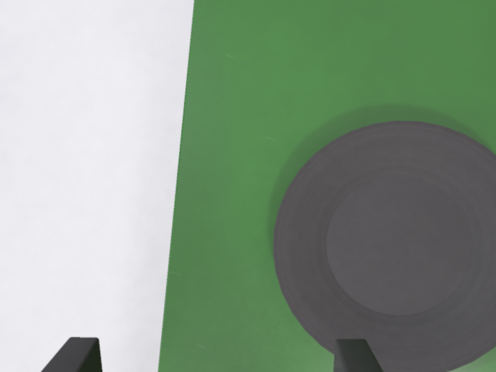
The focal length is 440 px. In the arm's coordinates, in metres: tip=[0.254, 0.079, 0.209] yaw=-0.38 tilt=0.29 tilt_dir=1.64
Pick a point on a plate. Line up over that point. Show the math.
Plate: at (394, 245)
Going straight down, the gripper lands at: (280, 245)
Offset right in the image ≈ 0.087 m
Offset up in the image ≈ 0.000 m
Image right, in the arm's axes = (cos(yaw), sin(yaw)) = (cos(-0.38), sin(-0.38)) = (0.929, -0.371)
Image up, in the arm's axes = (-sin(yaw), cos(yaw)) = (0.371, 0.929)
Move = offset right × image right + offset up × image up = 0.087 × (0.929, -0.371) + 0.000 × (0.371, 0.929) = (0.081, -0.032) m
Goal = tip + move = (0.254, 0.079) + (0.081, -0.032) = (0.335, 0.047) m
Distance to move = √(0.081² + (-0.032)²) = 0.087 m
Already lined up (within 0.02 m)? 0.087 ≥ 0.02, so no
